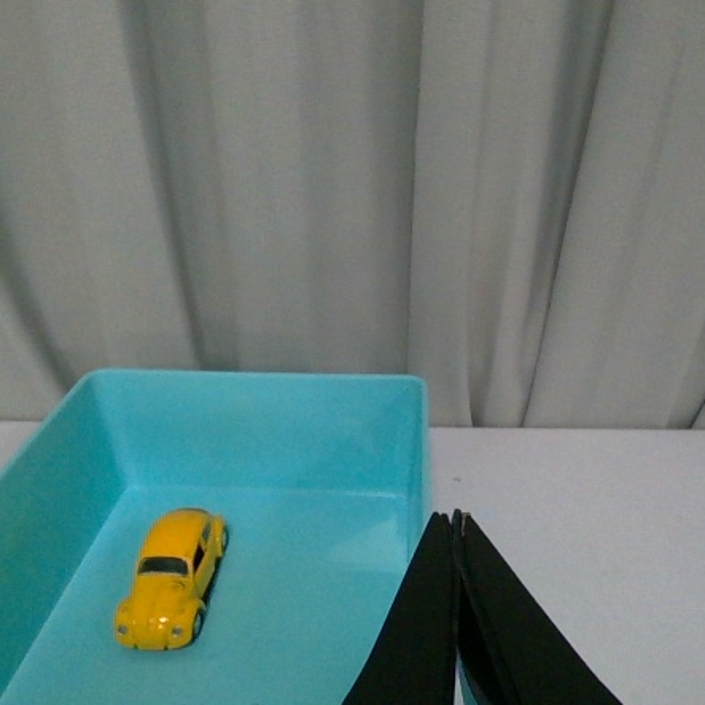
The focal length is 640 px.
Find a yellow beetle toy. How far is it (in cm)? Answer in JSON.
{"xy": [171, 576], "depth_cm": 37.8}
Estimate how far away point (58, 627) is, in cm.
38.1
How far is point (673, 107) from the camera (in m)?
0.40
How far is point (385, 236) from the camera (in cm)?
46.7
